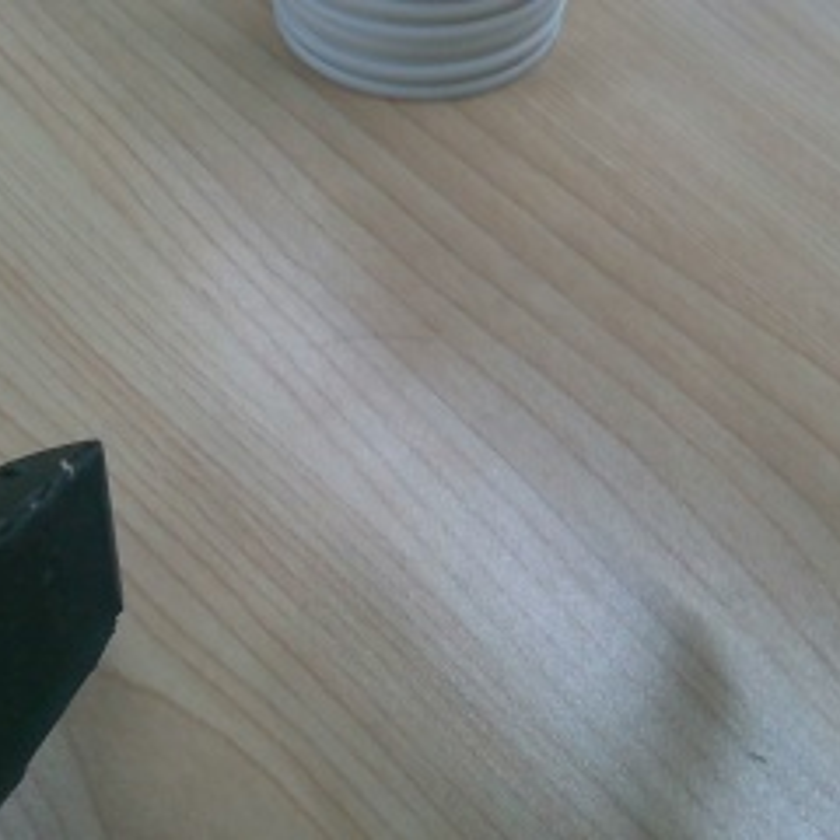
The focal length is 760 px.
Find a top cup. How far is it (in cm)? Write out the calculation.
Location: (397, 47)
Endpoints: (295, 49), (547, 49)
Apparent size = 547 - 295 = 252 px
Real size: about 6.0 cm
Depth = focal length * real size / apparent size = 760 * 6.0 / 252 = 18.1 cm
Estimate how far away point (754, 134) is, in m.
0.17
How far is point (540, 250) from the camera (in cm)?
15.8
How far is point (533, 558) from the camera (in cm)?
12.7
